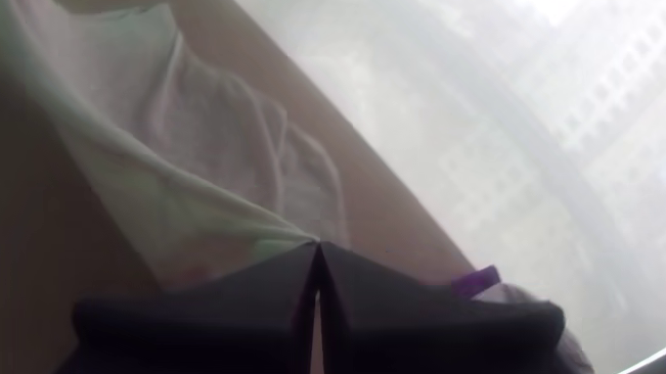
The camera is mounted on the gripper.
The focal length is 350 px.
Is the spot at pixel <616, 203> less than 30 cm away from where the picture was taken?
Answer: nope
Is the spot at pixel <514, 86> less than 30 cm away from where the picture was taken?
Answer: nope
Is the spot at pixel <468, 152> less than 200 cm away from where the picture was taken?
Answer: yep
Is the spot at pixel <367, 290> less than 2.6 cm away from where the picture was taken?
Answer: nope
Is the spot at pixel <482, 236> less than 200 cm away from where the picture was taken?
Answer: yep
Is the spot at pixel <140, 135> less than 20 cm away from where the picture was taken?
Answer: nope
